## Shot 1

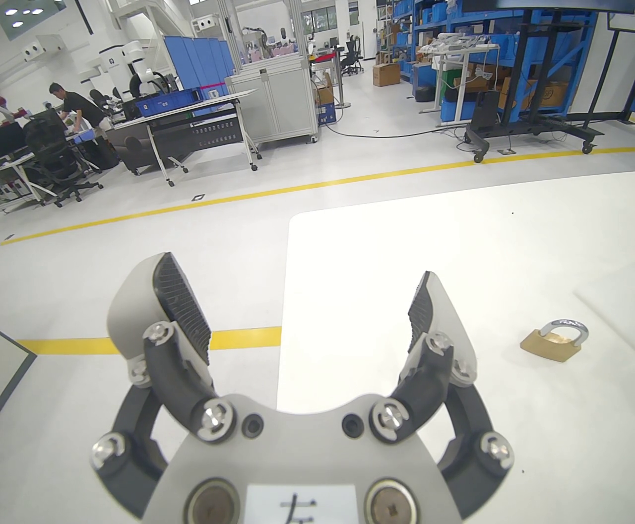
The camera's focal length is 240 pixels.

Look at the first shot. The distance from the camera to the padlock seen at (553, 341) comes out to 0.2 metres.
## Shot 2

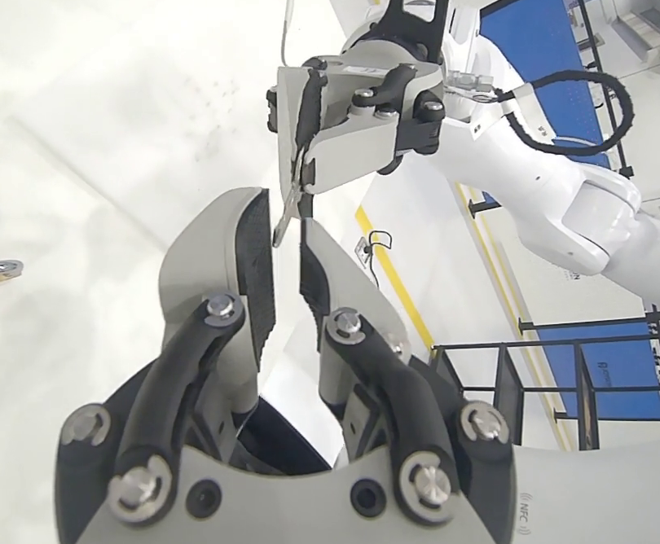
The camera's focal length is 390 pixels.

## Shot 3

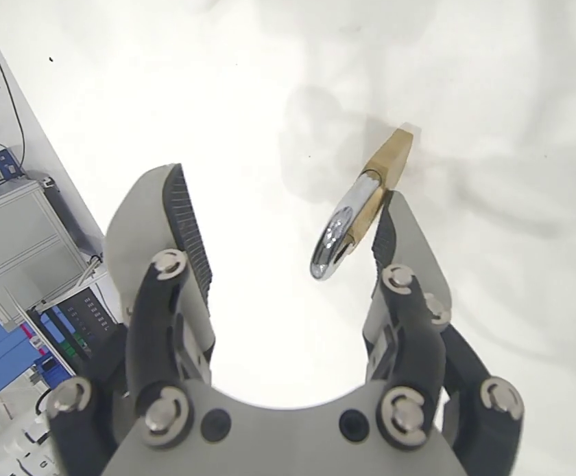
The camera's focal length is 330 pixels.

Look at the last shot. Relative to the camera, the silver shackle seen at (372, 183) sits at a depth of 0.1 metres.
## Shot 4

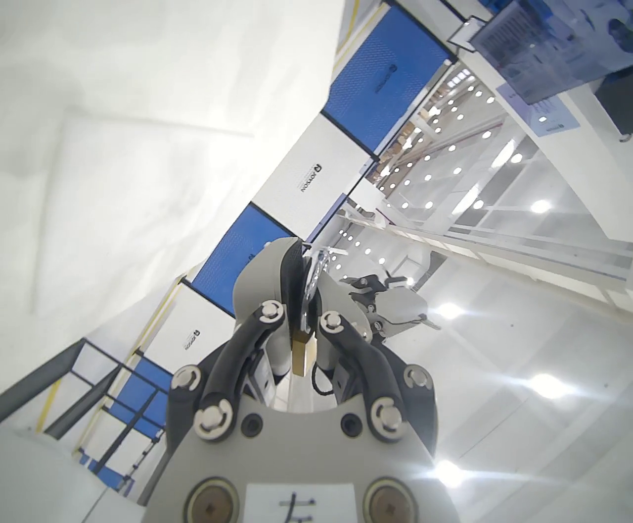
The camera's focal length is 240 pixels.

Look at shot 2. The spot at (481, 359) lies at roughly 3.1 metres from the camera.
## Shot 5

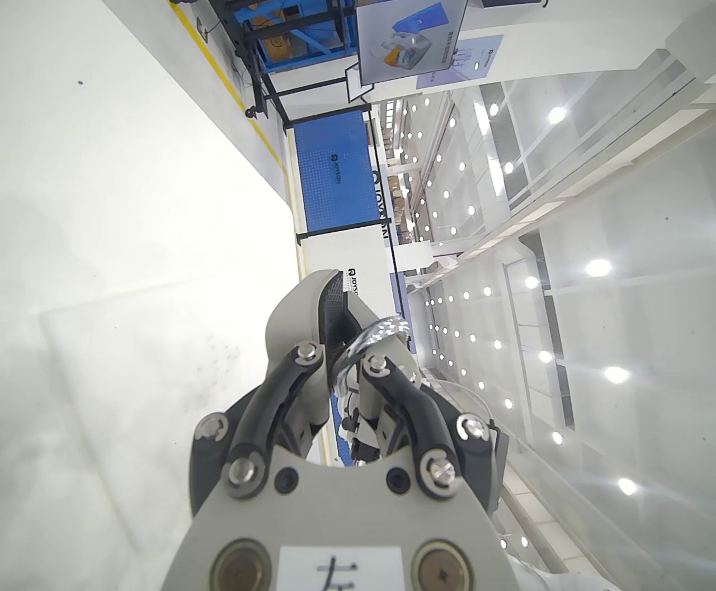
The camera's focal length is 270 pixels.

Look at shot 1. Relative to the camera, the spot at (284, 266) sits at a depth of 1.5 metres.
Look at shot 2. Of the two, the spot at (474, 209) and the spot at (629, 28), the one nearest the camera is the spot at (474, 209).
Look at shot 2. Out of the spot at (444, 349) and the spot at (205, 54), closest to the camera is the spot at (205, 54).
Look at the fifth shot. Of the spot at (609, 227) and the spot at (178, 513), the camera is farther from the spot at (609, 227).
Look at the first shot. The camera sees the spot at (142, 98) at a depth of 2.7 metres.
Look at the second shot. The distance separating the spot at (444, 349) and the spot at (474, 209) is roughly 1.6 metres.
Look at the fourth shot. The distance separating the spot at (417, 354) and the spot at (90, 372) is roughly 9.1 metres.
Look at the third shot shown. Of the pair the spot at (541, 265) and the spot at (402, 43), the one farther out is the spot at (541, 265).
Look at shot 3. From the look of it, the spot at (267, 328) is 0.3 metres from the camera.
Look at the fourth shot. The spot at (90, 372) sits 2.3 metres from the camera.
